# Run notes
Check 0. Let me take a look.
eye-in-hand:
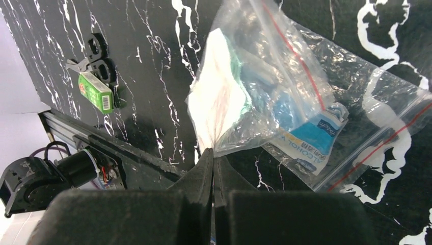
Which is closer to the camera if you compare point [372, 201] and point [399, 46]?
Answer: point [399, 46]
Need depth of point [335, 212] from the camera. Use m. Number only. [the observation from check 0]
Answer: 0.032
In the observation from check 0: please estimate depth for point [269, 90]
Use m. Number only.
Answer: 0.142
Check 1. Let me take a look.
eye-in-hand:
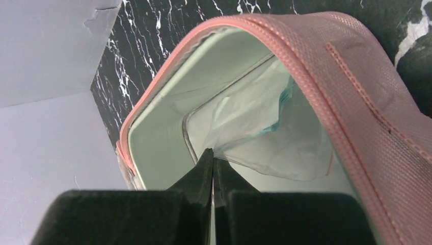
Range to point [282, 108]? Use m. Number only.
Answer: 0.157
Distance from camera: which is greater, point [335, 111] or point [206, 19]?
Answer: point [206, 19]
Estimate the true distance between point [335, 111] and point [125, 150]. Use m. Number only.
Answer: 0.216
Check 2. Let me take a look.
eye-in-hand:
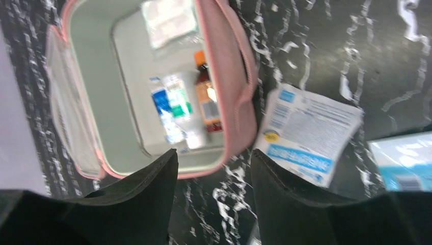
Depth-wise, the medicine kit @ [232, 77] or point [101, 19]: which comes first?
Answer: medicine kit @ [232, 77]
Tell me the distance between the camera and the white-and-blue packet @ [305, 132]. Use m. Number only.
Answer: 0.249
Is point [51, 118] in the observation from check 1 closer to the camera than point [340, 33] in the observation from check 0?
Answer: No.
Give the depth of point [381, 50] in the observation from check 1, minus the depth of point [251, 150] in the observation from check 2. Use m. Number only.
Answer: -0.194
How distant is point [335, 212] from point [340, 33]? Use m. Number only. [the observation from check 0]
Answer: 0.113
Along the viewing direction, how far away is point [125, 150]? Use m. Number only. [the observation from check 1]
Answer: 0.233
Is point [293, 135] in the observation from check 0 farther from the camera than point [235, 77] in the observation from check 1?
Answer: No.
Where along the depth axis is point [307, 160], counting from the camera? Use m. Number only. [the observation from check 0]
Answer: 0.147
